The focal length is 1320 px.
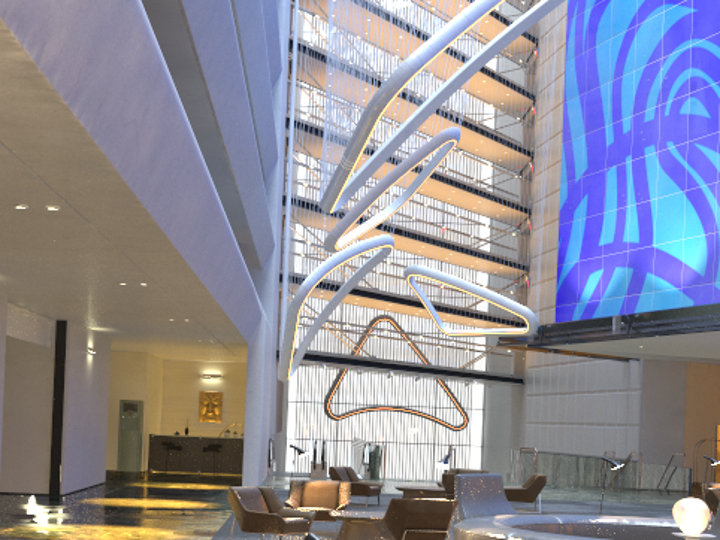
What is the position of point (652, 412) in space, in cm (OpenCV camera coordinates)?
(1011, 494, 4576)

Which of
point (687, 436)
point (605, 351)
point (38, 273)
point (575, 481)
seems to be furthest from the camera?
point (575, 481)

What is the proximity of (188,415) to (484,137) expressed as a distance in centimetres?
2121

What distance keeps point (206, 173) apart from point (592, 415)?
126 ft

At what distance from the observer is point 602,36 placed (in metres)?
40.2

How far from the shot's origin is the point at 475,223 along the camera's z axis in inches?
2215

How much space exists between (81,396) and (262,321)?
5562 millimetres

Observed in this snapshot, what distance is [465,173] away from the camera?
5557 centimetres

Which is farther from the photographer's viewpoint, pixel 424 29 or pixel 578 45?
pixel 424 29

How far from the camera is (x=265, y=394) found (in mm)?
33949

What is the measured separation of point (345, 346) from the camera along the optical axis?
47323 mm

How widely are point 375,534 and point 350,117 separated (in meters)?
10.1

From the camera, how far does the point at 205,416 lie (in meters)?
42.4

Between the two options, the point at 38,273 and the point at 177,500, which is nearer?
the point at 38,273

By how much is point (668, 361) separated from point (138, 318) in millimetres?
25912

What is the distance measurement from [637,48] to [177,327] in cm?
1773

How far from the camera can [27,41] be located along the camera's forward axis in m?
6.76

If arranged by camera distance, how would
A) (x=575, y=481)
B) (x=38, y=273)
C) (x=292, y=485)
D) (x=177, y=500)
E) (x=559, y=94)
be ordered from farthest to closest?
(x=559, y=94), (x=575, y=481), (x=177, y=500), (x=292, y=485), (x=38, y=273)

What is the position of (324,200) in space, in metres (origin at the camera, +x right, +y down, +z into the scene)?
(-0.73, -1.42, 27.84)

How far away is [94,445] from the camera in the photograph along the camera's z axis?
29.2m

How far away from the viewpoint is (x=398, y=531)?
15.8 meters

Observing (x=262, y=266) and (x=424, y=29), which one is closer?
(x=262, y=266)

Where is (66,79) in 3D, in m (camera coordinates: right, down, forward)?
(-1.68, -1.08, 7.69)
